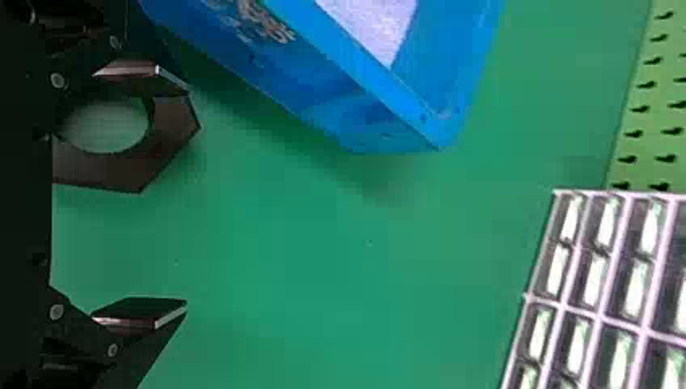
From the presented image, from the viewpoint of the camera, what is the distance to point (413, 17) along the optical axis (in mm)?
317

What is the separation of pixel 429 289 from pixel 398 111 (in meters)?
0.237

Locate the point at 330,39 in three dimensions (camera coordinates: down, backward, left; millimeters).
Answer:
(-81, -179, 7)

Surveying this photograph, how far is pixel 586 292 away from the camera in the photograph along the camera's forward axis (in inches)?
16.95

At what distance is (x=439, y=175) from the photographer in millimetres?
379

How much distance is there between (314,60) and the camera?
20.6 centimetres

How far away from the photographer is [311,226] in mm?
297

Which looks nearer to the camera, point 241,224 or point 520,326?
point 241,224

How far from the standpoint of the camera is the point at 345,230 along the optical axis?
0.316 meters

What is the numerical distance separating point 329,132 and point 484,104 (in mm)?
229

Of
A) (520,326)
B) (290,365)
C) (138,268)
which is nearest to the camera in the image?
(138,268)

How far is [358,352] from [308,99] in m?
0.238

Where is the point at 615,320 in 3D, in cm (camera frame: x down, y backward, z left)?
(14.2, -40.1, -31.4)

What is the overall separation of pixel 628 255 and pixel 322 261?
0.376 m

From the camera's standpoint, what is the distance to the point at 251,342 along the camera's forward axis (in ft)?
0.901

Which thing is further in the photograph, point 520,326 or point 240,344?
point 520,326

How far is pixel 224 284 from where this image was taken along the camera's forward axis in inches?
10.23

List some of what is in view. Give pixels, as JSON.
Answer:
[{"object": "nut", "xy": [167, 141]}]
